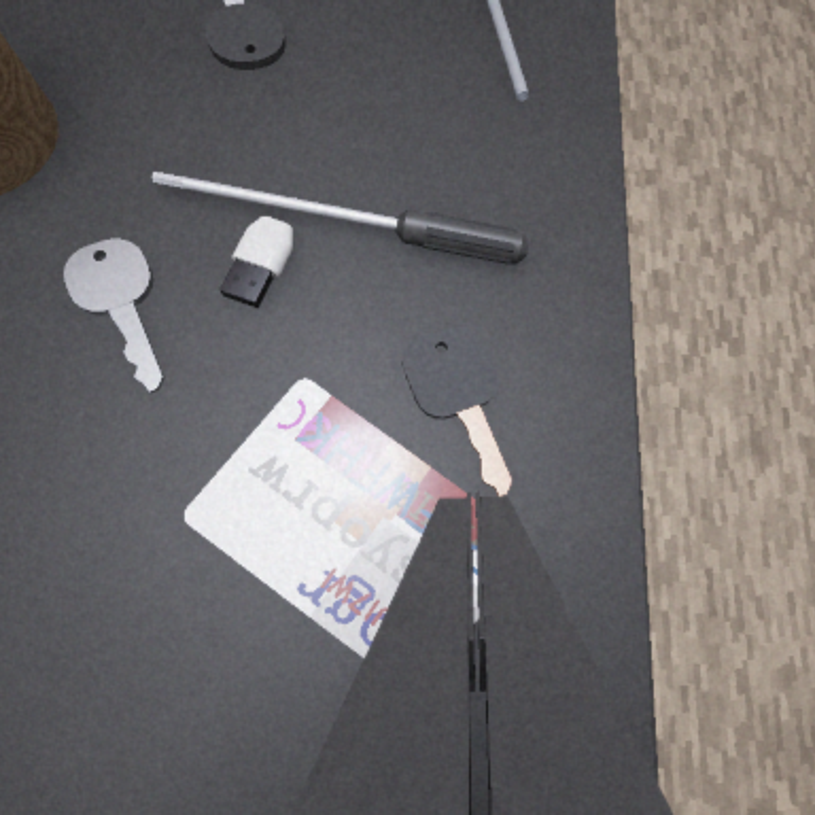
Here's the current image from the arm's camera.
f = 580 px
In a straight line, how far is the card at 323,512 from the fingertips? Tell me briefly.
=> About 6.9 cm.
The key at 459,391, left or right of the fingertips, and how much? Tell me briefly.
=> Just about 0.3 cm left.
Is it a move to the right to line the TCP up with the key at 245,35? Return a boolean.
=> False
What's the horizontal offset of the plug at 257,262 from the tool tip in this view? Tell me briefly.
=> It's 6.7 cm left.
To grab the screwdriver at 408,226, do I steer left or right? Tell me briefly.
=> Left, as far as I can tell.
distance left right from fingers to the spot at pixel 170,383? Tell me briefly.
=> It's 9.1 cm left.
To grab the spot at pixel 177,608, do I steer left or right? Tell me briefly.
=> Left for the spot at pixel 177,608.
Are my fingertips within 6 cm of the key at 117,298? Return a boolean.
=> False
